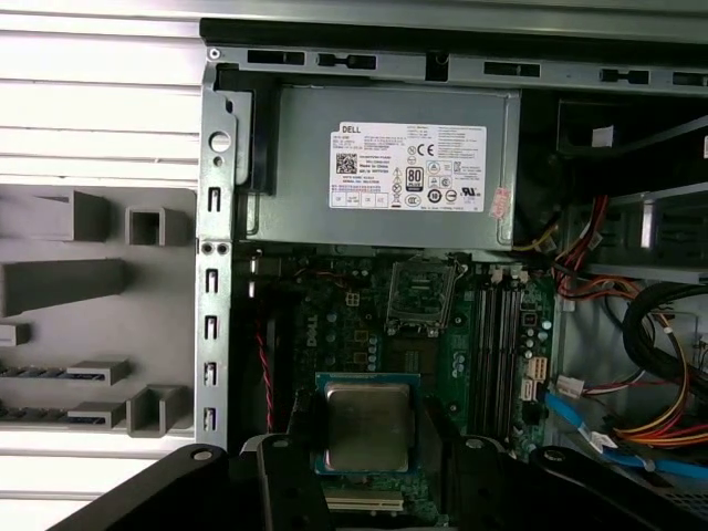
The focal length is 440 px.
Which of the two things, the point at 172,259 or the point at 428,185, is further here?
the point at 172,259

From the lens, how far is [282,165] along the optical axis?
217 millimetres

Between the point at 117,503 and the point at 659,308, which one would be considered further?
the point at 659,308

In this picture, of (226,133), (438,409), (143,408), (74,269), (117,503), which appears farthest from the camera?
(143,408)

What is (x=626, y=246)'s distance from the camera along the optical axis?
368 millimetres

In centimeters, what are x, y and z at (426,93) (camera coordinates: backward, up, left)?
(-21.6, 8.9, -3.7)

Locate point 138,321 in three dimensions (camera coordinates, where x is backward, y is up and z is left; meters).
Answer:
(-0.373, -0.041, 0.182)

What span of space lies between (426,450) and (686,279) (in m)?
0.198

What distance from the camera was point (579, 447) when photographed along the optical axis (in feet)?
1.180

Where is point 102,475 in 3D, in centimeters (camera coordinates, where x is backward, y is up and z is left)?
(-38.5, -17.9, 22.2)

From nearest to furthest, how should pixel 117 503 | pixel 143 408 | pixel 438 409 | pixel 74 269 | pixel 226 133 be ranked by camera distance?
pixel 117 503 → pixel 438 409 → pixel 226 133 → pixel 74 269 → pixel 143 408

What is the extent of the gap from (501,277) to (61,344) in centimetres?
37.4

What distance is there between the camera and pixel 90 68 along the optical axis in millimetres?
367

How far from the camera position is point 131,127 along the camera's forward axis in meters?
0.370

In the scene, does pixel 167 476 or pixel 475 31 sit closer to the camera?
pixel 167 476

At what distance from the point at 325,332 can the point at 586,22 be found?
343 millimetres

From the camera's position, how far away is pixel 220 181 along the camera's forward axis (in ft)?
0.665

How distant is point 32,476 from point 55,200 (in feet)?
0.803

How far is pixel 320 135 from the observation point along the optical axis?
0.216m

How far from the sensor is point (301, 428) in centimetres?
12.9

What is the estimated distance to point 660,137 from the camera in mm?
271

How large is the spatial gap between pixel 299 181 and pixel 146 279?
0.721 feet

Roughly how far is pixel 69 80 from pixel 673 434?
0.555 m
